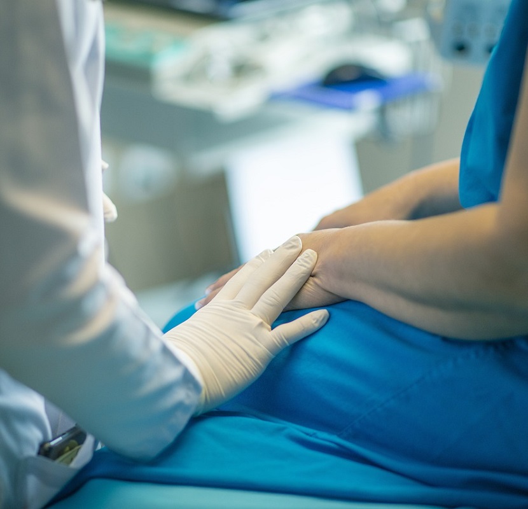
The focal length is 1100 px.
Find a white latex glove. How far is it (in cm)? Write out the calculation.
Position in the image: (247, 324)
Edge pixels: (196, 413), (308, 250)
Apparent size = sqrt((308 - 196)^2 + (413 - 250)^2) = 198 px
Real size ≈ 17.5 cm
Distance = focal length * real size / apparent size = 1100 * 17.5 / 198 = 97.2 cm
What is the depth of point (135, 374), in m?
0.87
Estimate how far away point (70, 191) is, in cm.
81.4
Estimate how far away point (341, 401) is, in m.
0.94
